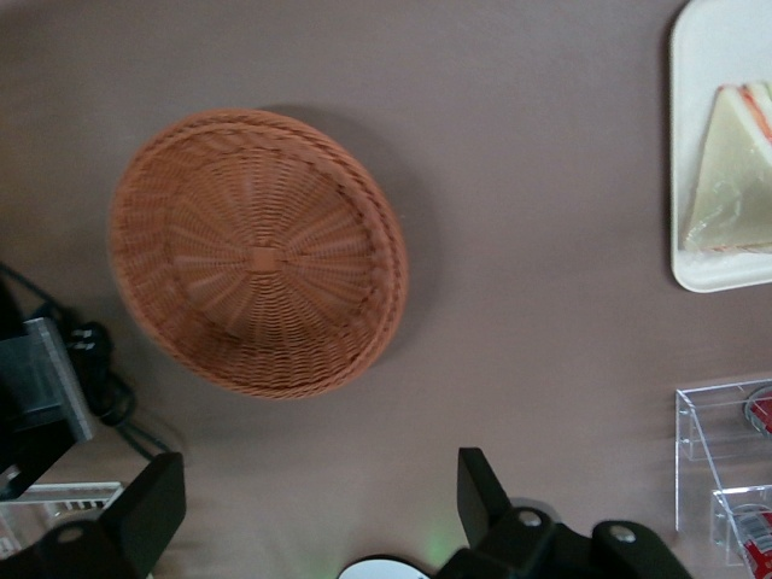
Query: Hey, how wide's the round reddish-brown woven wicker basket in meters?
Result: 0.287
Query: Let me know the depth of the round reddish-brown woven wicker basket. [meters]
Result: 0.476
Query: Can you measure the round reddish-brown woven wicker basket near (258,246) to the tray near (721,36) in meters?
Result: 0.447
